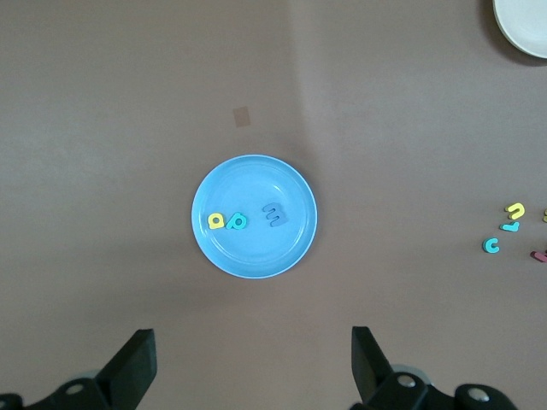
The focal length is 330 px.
how far is the blue plate at pixel (261, 234) in front of gripper along the direction its pointing Answer: Roughly 38 centimetres
Verify: TCP axis passes within 1 centimetre of the blue plate at pixel (261, 234). Answer: No
